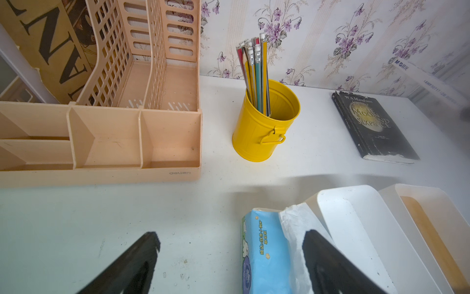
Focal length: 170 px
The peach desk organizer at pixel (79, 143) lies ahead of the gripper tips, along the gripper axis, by 134 millimeters.
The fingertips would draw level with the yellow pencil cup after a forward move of 181 millimeters.
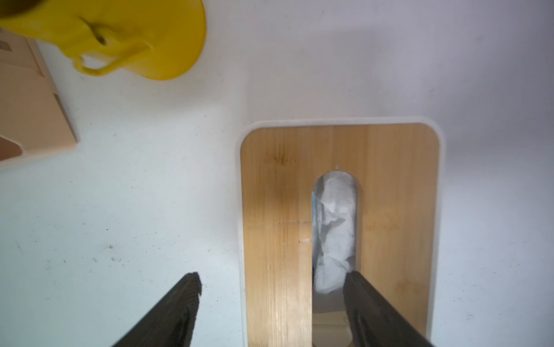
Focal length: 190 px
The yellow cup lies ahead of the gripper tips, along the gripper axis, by 69 millimeters.
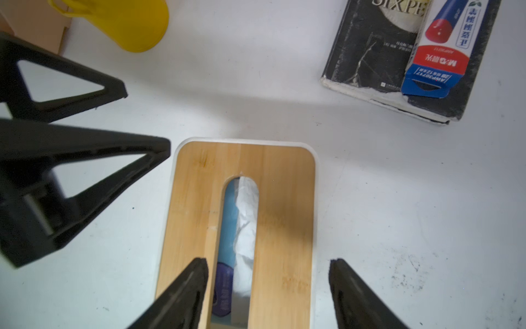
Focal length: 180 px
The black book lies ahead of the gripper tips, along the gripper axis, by 170 millimeters.
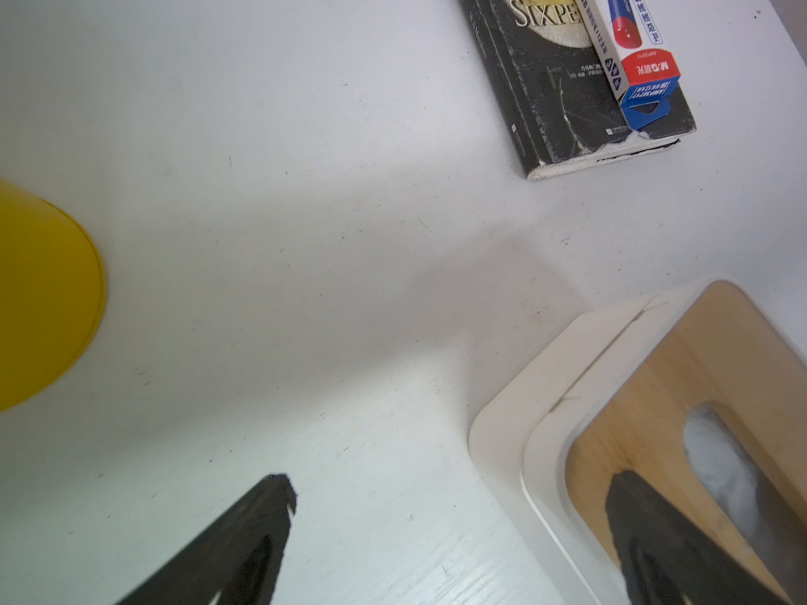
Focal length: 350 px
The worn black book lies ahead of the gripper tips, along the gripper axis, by 189 millimeters.
